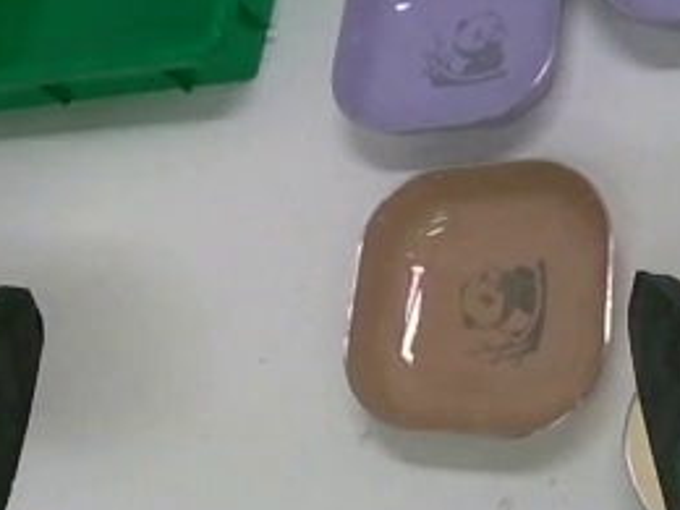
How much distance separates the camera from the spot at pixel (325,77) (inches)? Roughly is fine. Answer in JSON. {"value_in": 26}
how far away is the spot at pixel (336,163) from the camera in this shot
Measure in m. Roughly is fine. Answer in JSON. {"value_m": 0.64}
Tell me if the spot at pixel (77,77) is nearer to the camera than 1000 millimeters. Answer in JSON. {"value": true}
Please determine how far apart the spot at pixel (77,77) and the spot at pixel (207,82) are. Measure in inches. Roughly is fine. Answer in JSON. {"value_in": 4}
